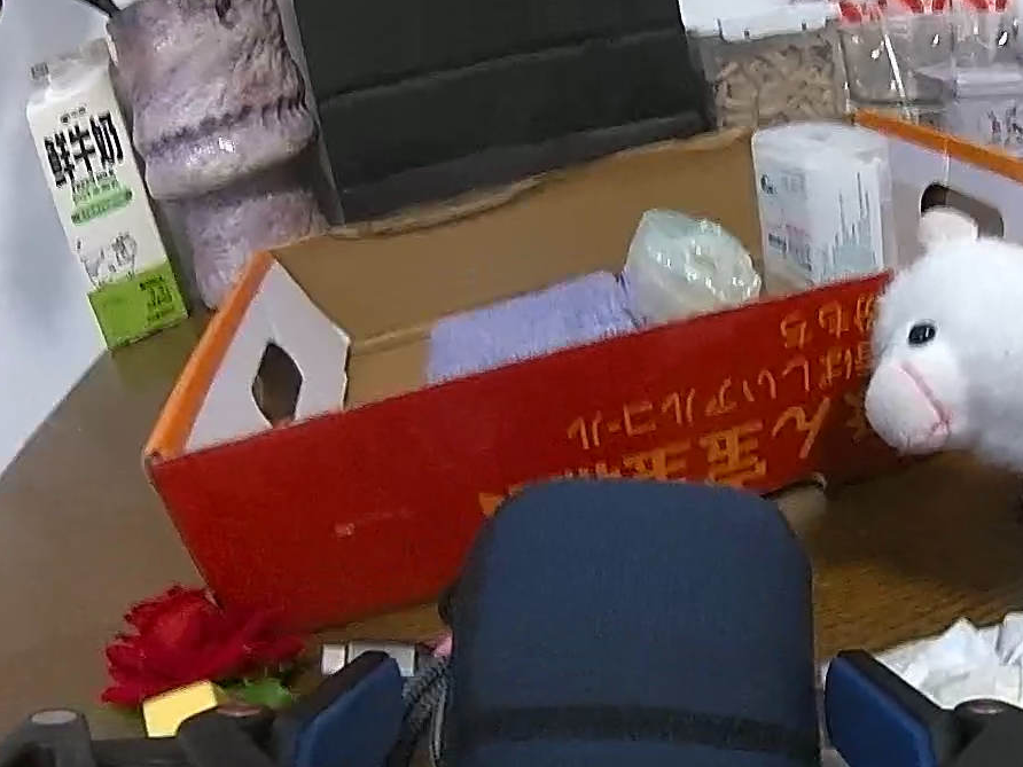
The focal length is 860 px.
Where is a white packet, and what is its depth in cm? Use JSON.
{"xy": [821, 202], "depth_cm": 33.3}
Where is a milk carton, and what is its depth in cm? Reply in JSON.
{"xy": [104, 202], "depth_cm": 53.8}
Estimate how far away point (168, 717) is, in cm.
18.4
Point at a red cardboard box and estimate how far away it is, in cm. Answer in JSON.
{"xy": [439, 476], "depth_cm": 22.5}
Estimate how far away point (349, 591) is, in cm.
23.7
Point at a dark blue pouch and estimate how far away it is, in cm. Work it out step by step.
Pixel: (633, 673)
Endpoints: (446, 694), (814, 686)
Span in pixels = √((814 − 446)² + (694 − 686)²) = 368 px
Physical span ≈ 5.4 cm
Distance = focal length × physical span ÷ span in pixels = 860 × 5.4 ÷ 368 = 12.6 cm
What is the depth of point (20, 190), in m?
0.603
